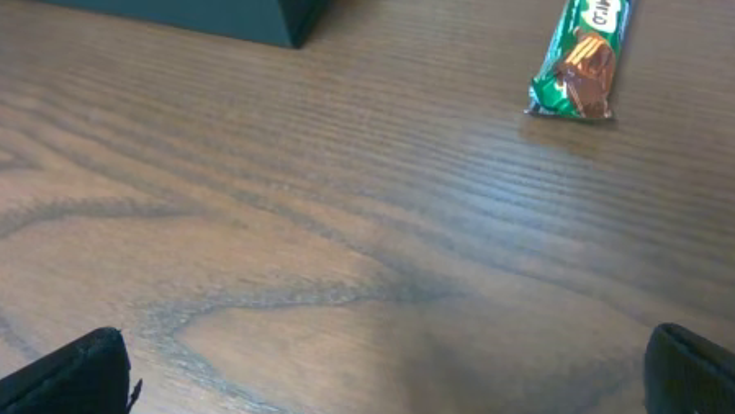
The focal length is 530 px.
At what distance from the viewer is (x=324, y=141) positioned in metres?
0.233

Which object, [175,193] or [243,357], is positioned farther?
[175,193]

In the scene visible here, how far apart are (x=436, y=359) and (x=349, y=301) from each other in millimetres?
37

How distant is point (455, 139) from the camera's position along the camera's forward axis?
0.227 m

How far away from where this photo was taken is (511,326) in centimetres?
18.8

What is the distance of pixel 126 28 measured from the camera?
279 millimetres

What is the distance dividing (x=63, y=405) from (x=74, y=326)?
142mm

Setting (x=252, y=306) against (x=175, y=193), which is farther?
(x=175, y=193)

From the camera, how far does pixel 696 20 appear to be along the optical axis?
245 mm

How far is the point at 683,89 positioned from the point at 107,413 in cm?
24.4

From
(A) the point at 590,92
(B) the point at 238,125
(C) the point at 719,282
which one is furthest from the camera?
(B) the point at 238,125

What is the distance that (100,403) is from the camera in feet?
0.294

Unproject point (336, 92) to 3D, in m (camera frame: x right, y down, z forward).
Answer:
(-0.014, -0.053, 0.244)

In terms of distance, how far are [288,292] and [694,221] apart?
156 mm

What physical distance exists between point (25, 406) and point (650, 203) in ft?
0.677

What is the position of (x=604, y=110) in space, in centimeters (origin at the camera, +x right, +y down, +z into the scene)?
(9.7, -3.9, 21.2)

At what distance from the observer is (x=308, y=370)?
0.188 metres

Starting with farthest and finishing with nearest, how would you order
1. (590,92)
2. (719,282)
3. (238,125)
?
(238,125)
(590,92)
(719,282)

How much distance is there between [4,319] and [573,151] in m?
0.235

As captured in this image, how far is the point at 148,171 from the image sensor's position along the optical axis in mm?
234

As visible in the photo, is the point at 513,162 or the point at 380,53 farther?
the point at 380,53

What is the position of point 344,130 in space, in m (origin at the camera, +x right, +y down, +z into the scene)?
(-0.010, -0.034, 0.235)

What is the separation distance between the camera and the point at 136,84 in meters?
0.259
